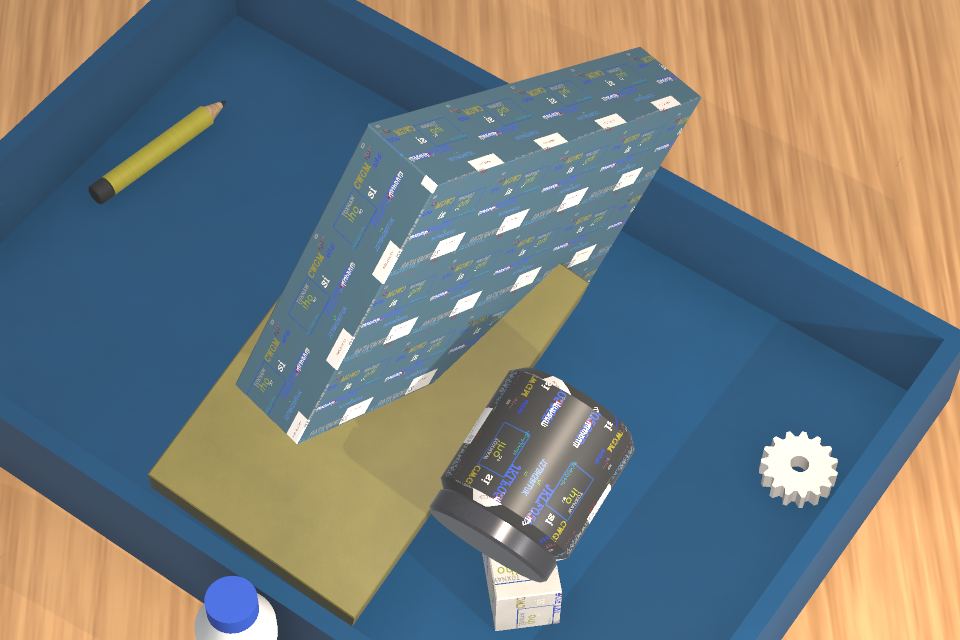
Estimate depth: the jar near (532,473). Answer in m. Answer in a sentence. Looking through the camera, the jar near (532,473) is about 1.27 metres away.
From the camera's point of view, is the box near (458,231) or the gear near (793,480) farther away? Answer in a sentence. Of the gear near (793,480) and the box near (458,231), the one farther from the camera is the gear.
What's the distance from my viewpoint to the marker near (154,152) (m)? Answer in a sentence. The camera sees the marker near (154,152) at a depth of 1.56 metres.
Could you estimate how far the point at (519,115) is from the camera (m)? Answer in a sentence. The distance between the lens and the point at (519,115) is 1.25 metres.
I'm trying to figure out if the point at (298,97) or the point at (482,629) is closer to the camera. Which? Answer in a sentence. Comparing the point at (298,97) and the point at (482,629), the smaller distance from the camera belongs to the point at (482,629).
Check the photo: how much farther is the point at (725,79) than the point at (411,185) (m)? Answer in a sentence. The additional distance from the camera to the point at (725,79), beyond the point at (411,185), is 0.46 metres.
Camera distance of the point at (161,621) (m)? Answer in a sentence. The camera is separated from the point at (161,621) by 1.37 metres.
How far does the camera sit from the point at (77,542) (m)? Answer in a sentence. The estimated depth of the point at (77,542) from the camera is 1.40 metres.
